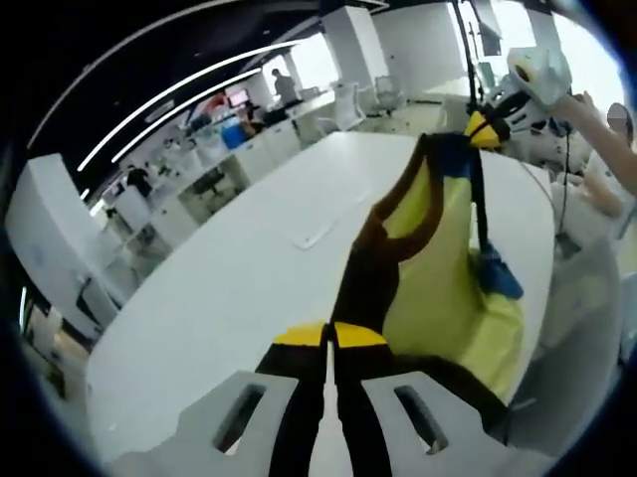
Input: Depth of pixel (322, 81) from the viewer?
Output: about 497.3 centimetres
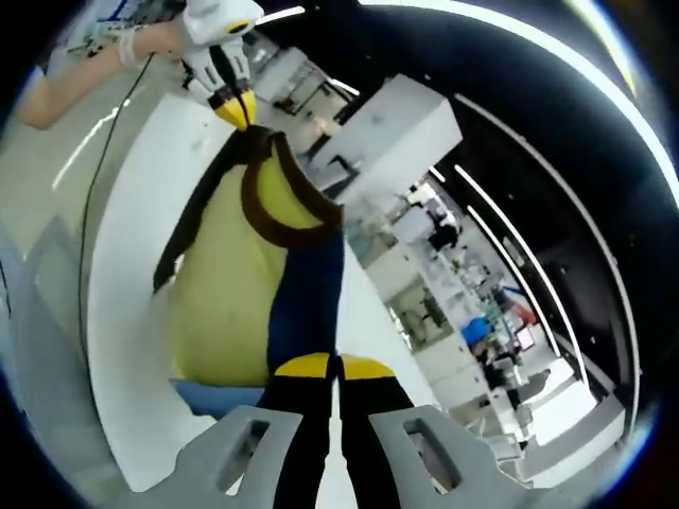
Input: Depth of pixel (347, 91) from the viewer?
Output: about 533.1 centimetres
